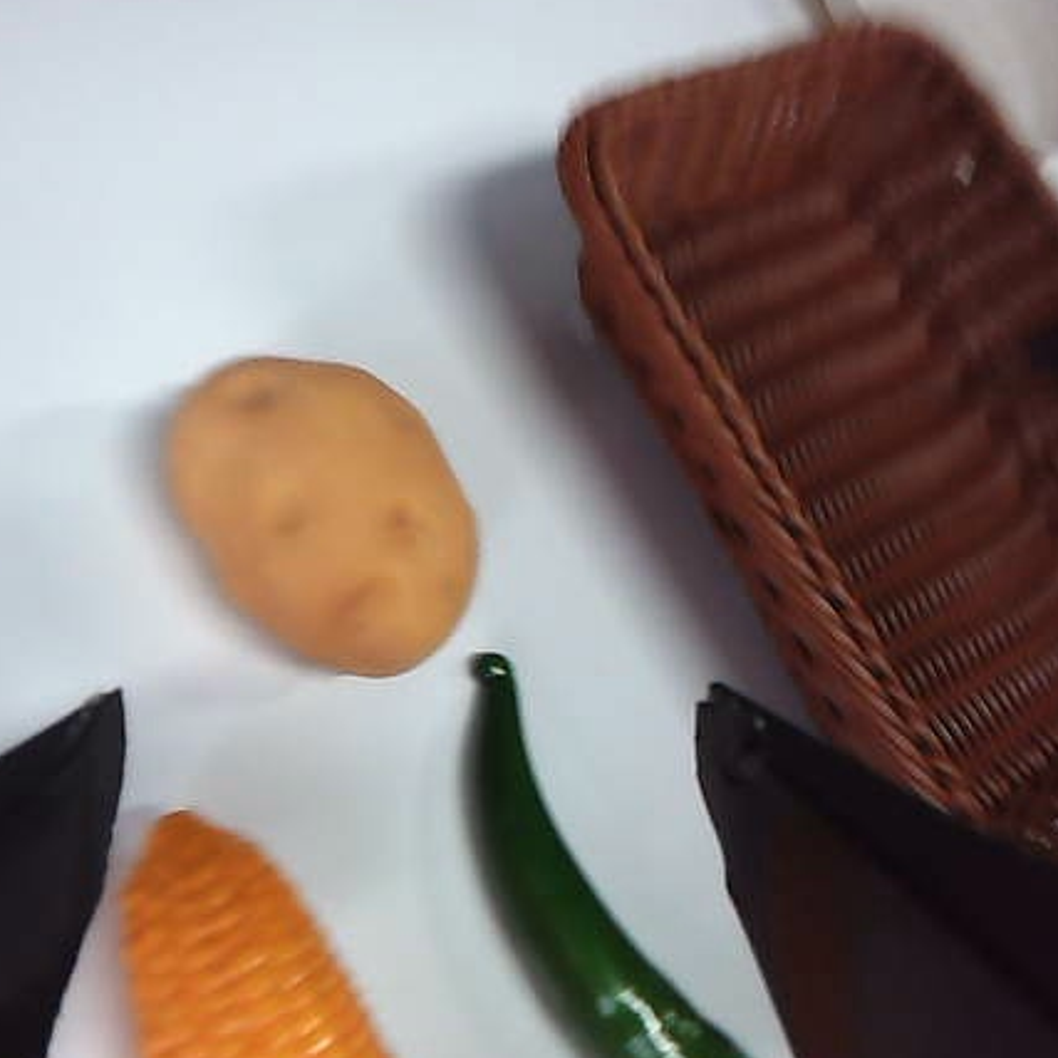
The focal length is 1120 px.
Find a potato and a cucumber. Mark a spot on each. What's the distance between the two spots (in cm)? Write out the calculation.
Potato: pixel (323, 511), depth ≈ 26.1 cm
Cucumber: pixel (571, 920), depth ≈ 28.6 cm
Offset across the image ≈ 12.0 cm
Depth offset = 28.6 − 26.1 = 2.5 cm
Total distance = √(offset across the image² + depth offset²) = √(12.0² + 2.5²) = 12.3 cm
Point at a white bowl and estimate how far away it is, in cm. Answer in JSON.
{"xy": [970, 1], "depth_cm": 62.2}
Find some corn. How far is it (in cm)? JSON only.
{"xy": [249, 967], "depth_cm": 22.5}
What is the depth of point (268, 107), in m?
0.39
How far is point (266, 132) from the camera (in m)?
0.39
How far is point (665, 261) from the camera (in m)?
0.40
